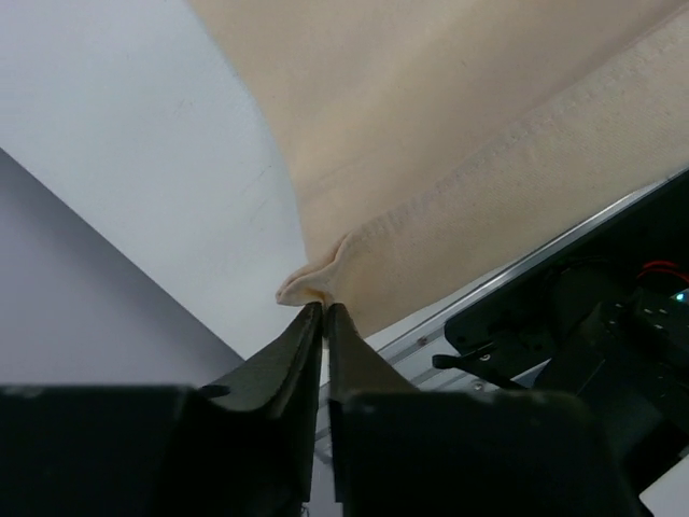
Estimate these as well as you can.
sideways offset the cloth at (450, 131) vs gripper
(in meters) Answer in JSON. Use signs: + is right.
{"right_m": 0.07}
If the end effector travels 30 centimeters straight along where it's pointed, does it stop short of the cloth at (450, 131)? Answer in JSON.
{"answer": false}
